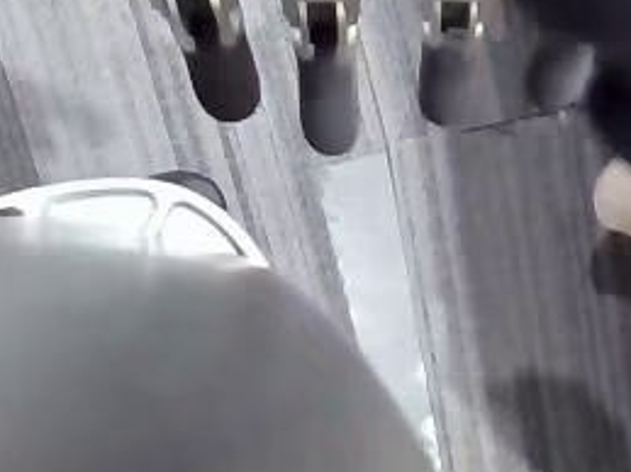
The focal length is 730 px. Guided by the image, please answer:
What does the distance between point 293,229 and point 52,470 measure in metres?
0.51

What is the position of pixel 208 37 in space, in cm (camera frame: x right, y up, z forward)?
(-2.0, 3.9, 14.6)

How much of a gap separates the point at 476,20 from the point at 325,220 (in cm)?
47.8

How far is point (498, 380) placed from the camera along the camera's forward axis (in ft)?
2.10

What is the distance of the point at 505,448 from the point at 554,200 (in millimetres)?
230

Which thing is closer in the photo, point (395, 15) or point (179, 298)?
point (179, 298)

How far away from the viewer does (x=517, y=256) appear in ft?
2.12

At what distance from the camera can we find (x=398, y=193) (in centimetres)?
62.5

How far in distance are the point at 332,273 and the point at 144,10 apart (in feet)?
0.82

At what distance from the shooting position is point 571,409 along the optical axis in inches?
25.82

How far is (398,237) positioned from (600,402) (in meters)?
0.25

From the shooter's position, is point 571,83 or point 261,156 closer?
point 571,83

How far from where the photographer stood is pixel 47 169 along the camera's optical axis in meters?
0.57

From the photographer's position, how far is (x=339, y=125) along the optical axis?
0.17 m

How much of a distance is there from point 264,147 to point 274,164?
0.02 metres

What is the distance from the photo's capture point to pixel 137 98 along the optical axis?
0.58 m

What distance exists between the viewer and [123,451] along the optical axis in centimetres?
10.6

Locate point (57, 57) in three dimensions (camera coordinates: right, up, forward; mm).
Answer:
(-187, 132, 570)

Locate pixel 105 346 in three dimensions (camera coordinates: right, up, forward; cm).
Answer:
(-3.4, -1.9, 12.8)

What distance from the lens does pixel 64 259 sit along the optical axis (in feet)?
0.52
